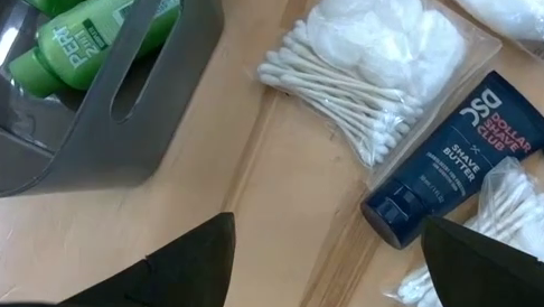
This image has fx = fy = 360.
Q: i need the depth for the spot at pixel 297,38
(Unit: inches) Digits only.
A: 7.3
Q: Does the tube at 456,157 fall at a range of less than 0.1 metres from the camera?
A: no
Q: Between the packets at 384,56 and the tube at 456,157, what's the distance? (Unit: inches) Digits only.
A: 2.3
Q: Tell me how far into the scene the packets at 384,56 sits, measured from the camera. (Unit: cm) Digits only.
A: 17.3
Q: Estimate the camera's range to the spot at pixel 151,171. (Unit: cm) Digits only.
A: 19.8
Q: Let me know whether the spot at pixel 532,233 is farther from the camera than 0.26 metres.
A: no
